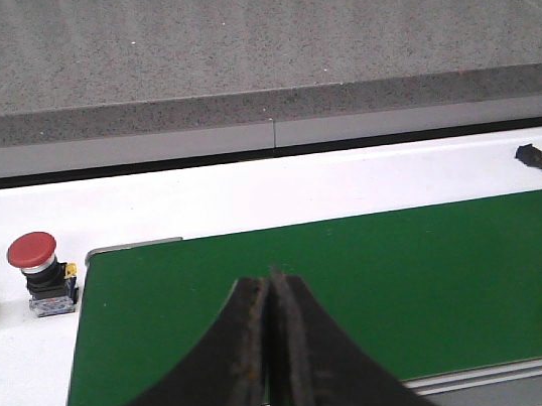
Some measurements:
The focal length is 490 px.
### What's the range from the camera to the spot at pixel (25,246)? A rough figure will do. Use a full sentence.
The spot at pixel (25,246) appears at a camera distance of 41 centimeters.

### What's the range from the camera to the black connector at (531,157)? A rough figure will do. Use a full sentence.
The black connector at (531,157) appears at a camera distance of 57 centimeters.

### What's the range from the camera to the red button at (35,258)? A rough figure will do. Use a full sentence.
The red button at (35,258) appears at a camera distance of 40 centimeters.

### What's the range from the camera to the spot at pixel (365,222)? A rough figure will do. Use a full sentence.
The spot at pixel (365,222) appears at a camera distance of 42 centimeters.

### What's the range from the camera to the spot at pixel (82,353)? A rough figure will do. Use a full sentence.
The spot at pixel (82,353) appears at a camera distance of 34 centimeters.

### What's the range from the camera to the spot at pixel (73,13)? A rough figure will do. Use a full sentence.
The spot at pixel (73,13) appears at a camera distance of 72 centimeters.

